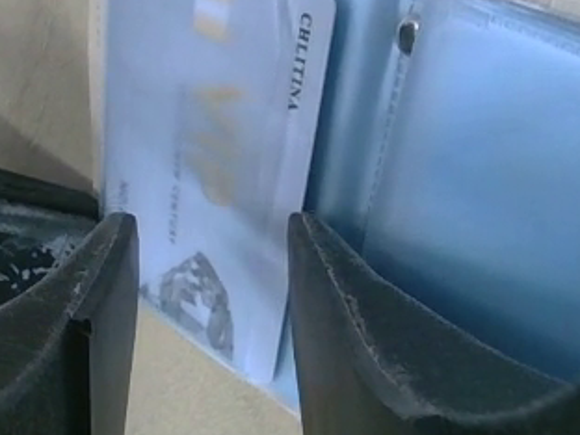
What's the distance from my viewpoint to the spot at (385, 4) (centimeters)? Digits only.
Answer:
12.9
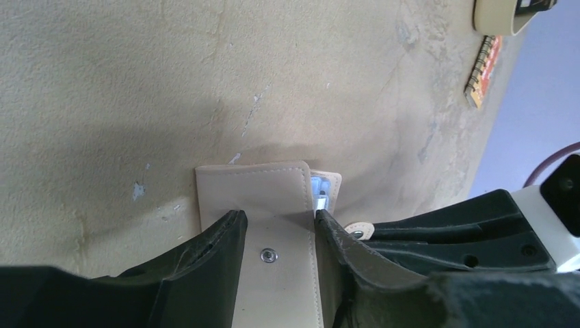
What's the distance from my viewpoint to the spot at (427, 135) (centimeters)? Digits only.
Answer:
37.2
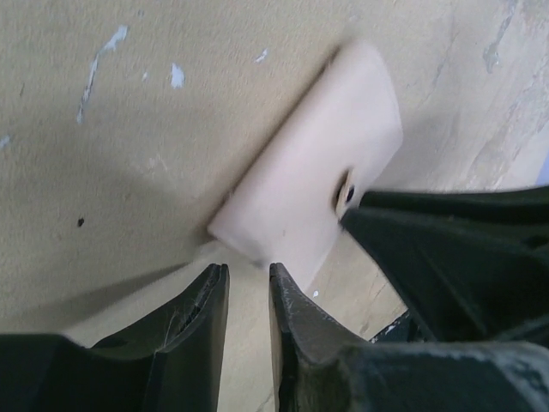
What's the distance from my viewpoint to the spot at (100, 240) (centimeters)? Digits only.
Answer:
12.3
